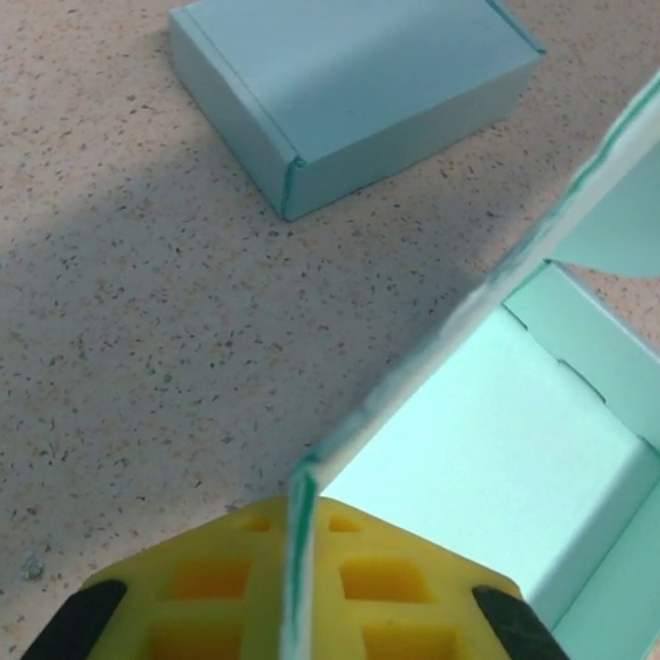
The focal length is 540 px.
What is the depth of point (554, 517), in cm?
21.0
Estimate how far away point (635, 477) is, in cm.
21.9
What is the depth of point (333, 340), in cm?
23.5
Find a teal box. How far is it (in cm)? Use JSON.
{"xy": [329, 95], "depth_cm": 23.4}
